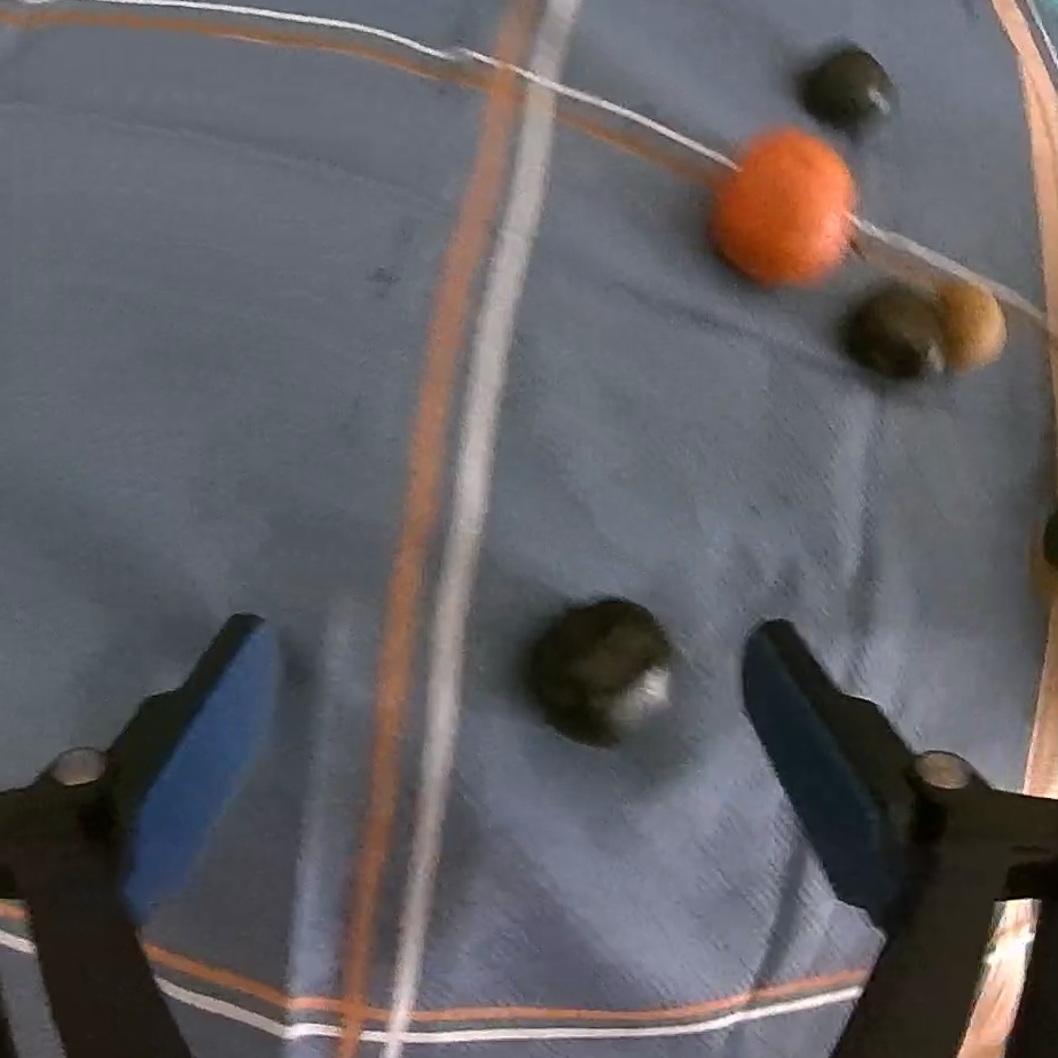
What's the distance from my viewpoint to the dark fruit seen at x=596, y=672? 115 mm.
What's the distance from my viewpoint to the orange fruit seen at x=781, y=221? 132 mm.
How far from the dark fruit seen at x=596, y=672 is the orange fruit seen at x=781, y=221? 95 mm.
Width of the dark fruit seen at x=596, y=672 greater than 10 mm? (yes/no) Yes.
